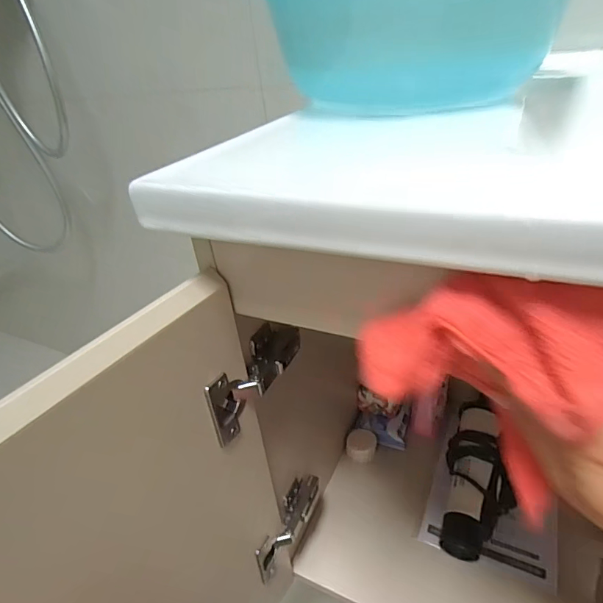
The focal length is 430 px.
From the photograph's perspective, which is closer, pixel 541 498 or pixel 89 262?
pixel 541 498

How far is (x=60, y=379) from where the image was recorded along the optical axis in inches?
8.13

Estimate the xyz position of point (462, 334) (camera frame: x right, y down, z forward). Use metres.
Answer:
(0.069, 0.014, 0.184)

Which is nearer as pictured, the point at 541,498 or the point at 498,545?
the point at 541,498

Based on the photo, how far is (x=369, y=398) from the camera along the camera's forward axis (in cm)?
64.1

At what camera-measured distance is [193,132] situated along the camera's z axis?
1.09 metres

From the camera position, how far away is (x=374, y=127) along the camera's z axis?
363 millimetres

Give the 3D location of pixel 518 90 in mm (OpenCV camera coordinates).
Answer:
(192, -187, 378)

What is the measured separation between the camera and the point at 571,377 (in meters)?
0.18

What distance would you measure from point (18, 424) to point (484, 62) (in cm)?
43.7

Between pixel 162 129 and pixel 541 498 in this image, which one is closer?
pixel 541 498

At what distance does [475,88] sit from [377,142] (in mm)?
114

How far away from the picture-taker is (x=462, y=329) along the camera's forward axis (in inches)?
7.26

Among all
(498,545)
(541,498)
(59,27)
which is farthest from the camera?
(59,27)

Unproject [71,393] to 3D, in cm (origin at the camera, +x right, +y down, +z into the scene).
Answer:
(-11.2, 4.5, 20.8)

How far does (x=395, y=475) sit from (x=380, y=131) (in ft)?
1.49

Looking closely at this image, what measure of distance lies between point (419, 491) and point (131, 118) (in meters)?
0.96

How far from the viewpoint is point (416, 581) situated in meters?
0.52

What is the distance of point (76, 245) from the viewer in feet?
3.68

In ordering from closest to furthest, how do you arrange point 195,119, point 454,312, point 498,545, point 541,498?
point 454,312 < point 541,498 < point 498,545 < point 195,119

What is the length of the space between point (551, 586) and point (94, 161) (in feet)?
3.58

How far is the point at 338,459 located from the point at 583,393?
484 millimetres

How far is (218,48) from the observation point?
40.35 inches
